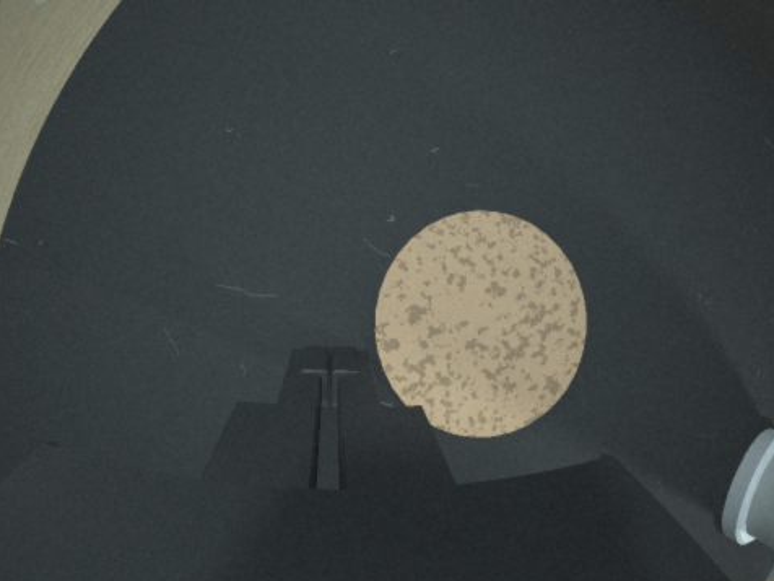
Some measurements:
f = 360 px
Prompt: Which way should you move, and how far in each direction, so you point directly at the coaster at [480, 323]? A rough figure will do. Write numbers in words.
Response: right six centimetres and up two centimetres

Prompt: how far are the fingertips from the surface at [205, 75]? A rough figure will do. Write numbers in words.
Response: eighteen centimetres

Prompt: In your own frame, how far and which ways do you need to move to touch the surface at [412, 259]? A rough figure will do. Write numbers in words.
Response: right four centimetres, up four centimetres and forward one centimetre

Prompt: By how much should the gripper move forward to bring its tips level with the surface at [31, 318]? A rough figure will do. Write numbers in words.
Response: three centimetres

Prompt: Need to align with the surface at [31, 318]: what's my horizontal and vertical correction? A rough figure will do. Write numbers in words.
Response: left twenty centimetres and up one centimetre

